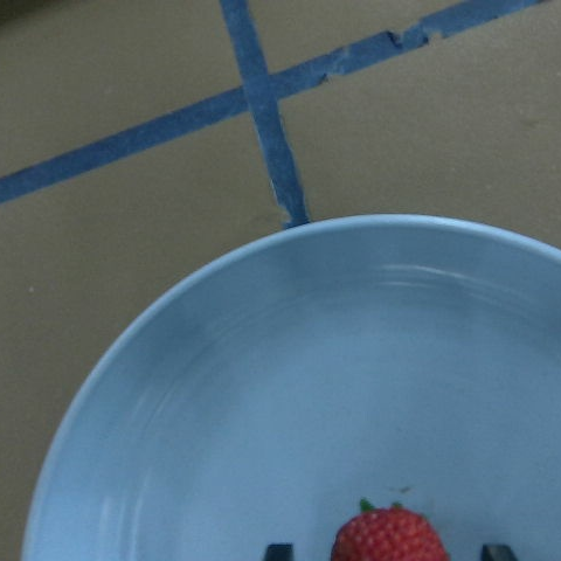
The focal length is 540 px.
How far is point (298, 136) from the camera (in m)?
0.179
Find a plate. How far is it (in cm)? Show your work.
Location: (444, 367)
Opposite edges: (369, 216), (369, 498)
Size in pixels = 498 - 216 = 282 px
Real size ≈ 8.1 cm
Depth = focal length · real size / size in pixels = 540 · 8.1 / 282 = 15.5 cm
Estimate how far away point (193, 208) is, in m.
0.182
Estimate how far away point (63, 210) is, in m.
0.191
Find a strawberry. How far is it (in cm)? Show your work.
Location: (382, 534)
Opposite edges: (338, 530), (435, 530)
Size in pixels = 435 - 338 = 97 px
Real size ≈ 2.4 cm
Depth = focal length · real size / size in pixels = 540 · 2.4 / 97 = 13.4 cm
